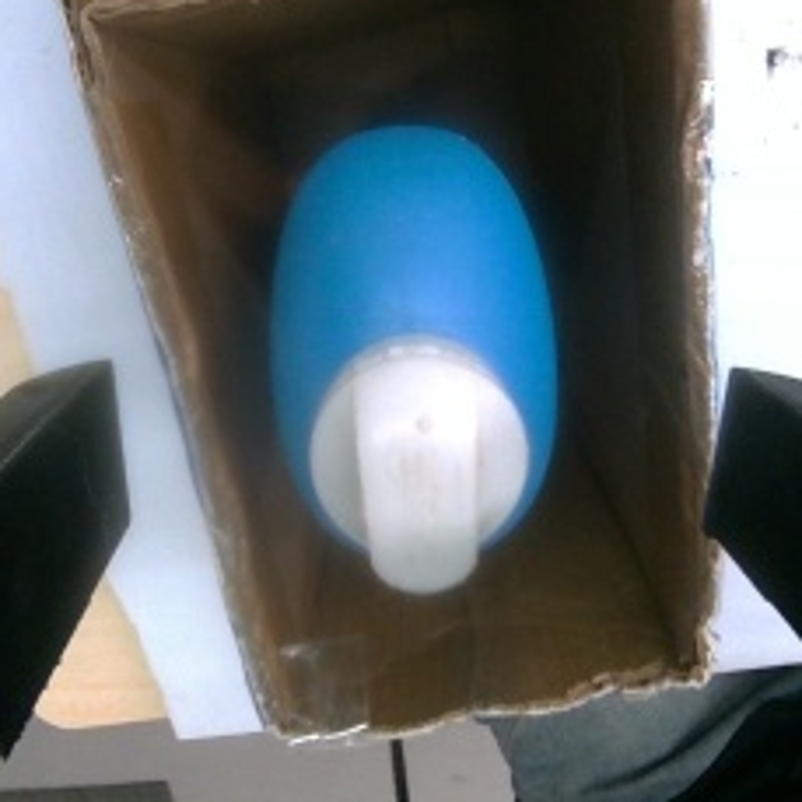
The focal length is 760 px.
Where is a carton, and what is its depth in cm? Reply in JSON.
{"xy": [502, 649], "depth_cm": 17.4}
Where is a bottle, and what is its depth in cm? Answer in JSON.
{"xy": [439, 408], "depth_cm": 12.5}
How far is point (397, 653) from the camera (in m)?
0.180
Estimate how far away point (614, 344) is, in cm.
18.0
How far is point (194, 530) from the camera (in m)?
0.341
